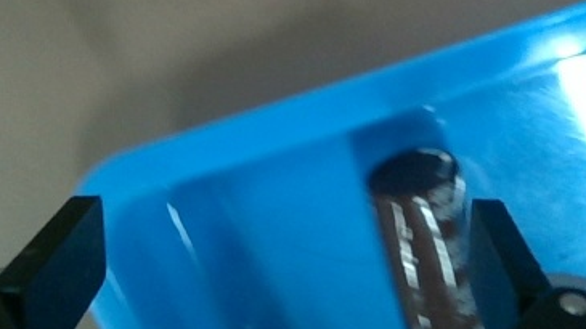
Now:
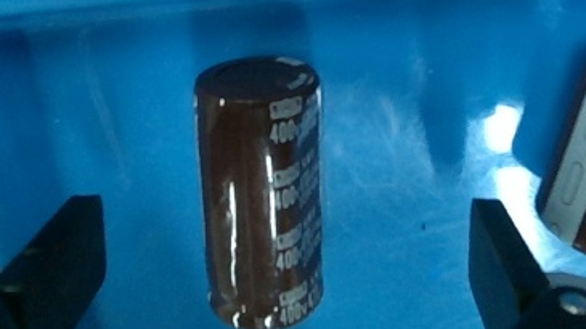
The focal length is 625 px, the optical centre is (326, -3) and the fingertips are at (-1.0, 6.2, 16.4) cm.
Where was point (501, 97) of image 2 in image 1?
out of view
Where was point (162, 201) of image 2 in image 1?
[352, 276]
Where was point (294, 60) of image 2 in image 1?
[432, 149]
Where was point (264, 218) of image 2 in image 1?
[443, 279]
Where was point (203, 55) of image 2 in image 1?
[361, 159]
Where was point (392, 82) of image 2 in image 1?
[512, 149]
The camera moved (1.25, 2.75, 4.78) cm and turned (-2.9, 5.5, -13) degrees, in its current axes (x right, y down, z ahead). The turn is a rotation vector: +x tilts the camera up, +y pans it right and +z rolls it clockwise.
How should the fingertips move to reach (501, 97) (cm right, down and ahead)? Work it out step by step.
In image 1: out of view, so can't triangulate
Estimated depth ≈ 16.0 cm
Right of the camera = (x - centre x) * depth / focal length = (501 - 326) * 16.0 / 625 = 4.5 cm
Down from the camera = (y - centre y) * depth / focal length = (97 - (-3)) * 16.0 / 625 = 2.6 cm
Offset = (right, down, depth) - fingertips = (4.5, 2.6, 16.0) - (-1.0, 6.2, 16.4) = (5.5, -3.6, -0.4) cm
Would closing now pinch that exact spot? no
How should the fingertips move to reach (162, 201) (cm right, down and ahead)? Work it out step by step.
In image 1: (352, 276)
Lens distortion: small
With the camera's turn undone = (352, 276) rotated by (2.9, -5.5, 13) degrees = (234, 232)
Parallax in x = 234 - 162 = 72 px
Pixels from centre = 234 - 326 = -92 px
Depth = (focal length * move right - pixels from centre * move ahead) / parallax = (625 * 1.25 - (-92) * 4.78) / 72 = (781.25 - (-439.76)) / 72 = 1221.01 / 72 = 17.0 cm
Right of the camera = (x - centre x) * depth / focal length = (162 - 326) * 17.0 / 625 = -4.5 cm
Down from the camera = (y - centre y) * depth / focal length = (201 - (-3)) * 17.0 / 625 = 5.5 cm
Offset = (right, down, depth) - fingertips = (-4.5, 5.5, 17.0) - (-1.0, 6.2, 16.4) = (-3.5, -0.7, 0.6) cm
Would closing now pinch that exact spot? maybe
